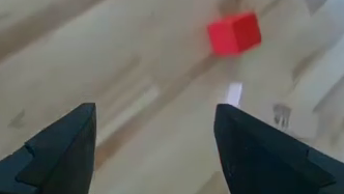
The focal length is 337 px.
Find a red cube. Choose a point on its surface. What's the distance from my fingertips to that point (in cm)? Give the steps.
Where the fingertips would meet: pixel (162, 121), depth ≈ 11.0 cm
Red cube: pixel (234, 33), depth ≈ 27.9 cm
Forward = object depth - fingertip depth = 27.9 - 11.0 = 16.9 cm
Right of the fingertips ≈ 7.6 cm
Down from the fingertips ≈ -4.3 cm
Straight-line distance = sqrt(forward^2 + right^2 + down^2) = sqrt(16.9^2 + 7.6^2 + (-4.3)^2) = 19.0 cm
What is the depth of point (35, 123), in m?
0.23
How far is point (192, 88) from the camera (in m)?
0.29
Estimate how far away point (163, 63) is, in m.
0.28
